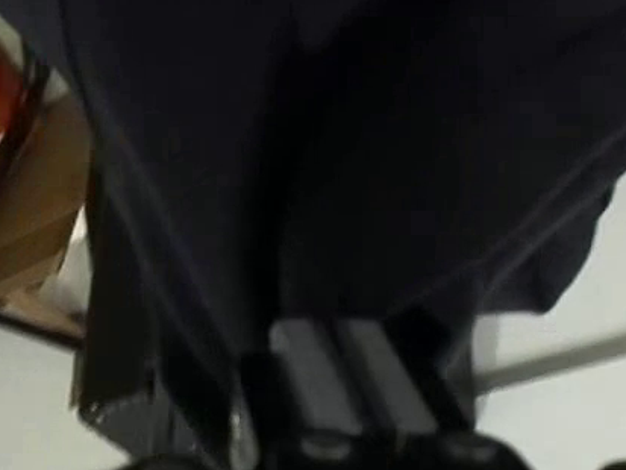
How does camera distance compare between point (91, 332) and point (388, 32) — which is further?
point (91, 332)

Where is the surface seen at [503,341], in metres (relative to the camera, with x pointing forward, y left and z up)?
(1.397, -0.225, -0.130)

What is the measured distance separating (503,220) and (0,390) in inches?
70.16

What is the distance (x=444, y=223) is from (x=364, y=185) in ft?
0.046

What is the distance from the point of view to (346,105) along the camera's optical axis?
0.616 ft

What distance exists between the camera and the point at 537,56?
0.196 meters

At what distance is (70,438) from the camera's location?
1.714 metres

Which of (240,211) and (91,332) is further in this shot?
(91,332)

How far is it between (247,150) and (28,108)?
1583mm

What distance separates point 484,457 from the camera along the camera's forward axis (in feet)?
0.432

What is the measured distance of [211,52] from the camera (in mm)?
182

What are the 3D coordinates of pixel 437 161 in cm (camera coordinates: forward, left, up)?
(18.7, -1.9, 1.2)

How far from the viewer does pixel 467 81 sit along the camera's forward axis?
19.1 centimetres

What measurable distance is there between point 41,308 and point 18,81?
359 millimetres

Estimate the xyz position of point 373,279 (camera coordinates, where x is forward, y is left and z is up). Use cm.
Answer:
(17.9, -0.9, -0.7)

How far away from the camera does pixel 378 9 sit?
187mm

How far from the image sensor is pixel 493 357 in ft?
4.579

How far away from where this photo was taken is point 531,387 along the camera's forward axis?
1.353 meters

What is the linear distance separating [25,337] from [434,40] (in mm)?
1780

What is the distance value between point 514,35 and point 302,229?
48 millimetres

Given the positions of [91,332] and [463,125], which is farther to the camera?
[91,332]
